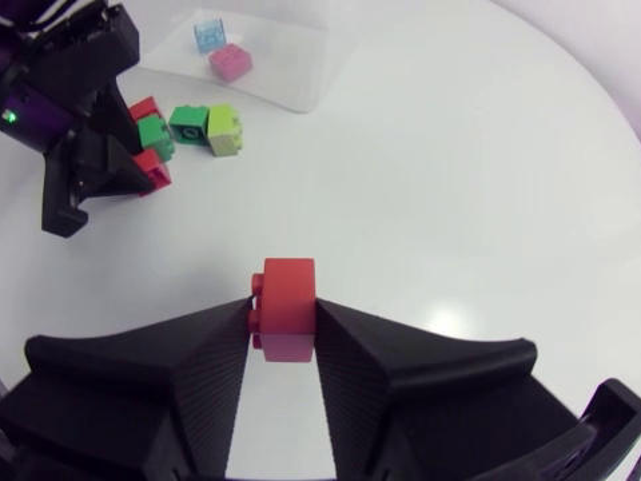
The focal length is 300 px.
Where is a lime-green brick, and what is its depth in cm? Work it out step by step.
Pixel: (225, 120)
Endpoints: (207, 130), (242, 130)
Span in pixels = 242 - 207 = 35 px
Actual span ≈ 2.7 cm
Distance from the camera = focal length × actual span / span in pixels = 300 × 2.7 / 35 = 23.1 cm
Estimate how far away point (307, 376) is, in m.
0.19
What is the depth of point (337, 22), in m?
0.31
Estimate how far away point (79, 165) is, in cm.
13.8
